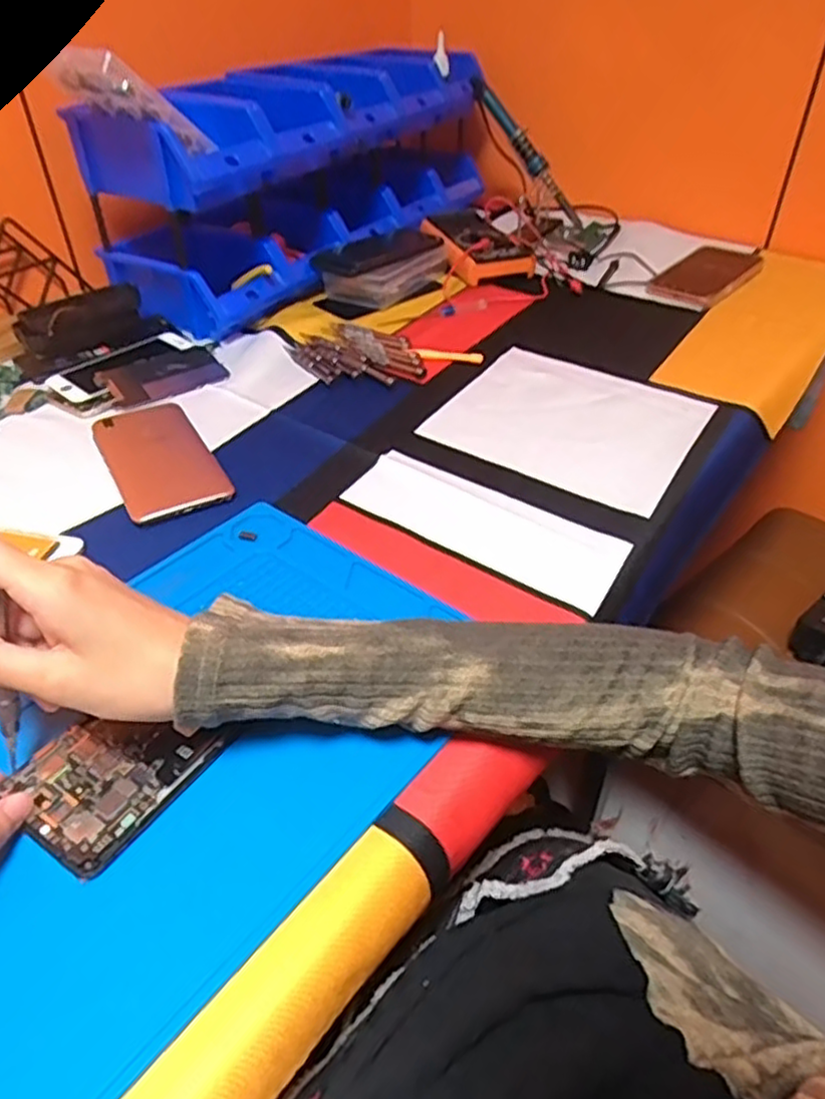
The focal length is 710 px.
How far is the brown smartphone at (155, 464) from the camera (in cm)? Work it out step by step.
Edge pixels: (138, 408), (186, 511)
True size parallel to the image plane: about 8.9 cm
Size in pixels = sqrt((186 - 138)^2 + (511 - 408)^2) = 114 px
Depth = focal length * true size / size in pixels = 710 * 8.9 / 114 = 55.4 cm
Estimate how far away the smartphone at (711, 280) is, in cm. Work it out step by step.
Edge pixels: (647, 289), (761, 255)
True size parallel to the image plane: about 13.8 cm
Size in pixels = sqrt((761 - 647)^2 + (289 - 255)^2) = 119 px
Depth = focal length * true size / size in pixels = 710 * 13.8 / 119 = 82.3 cm
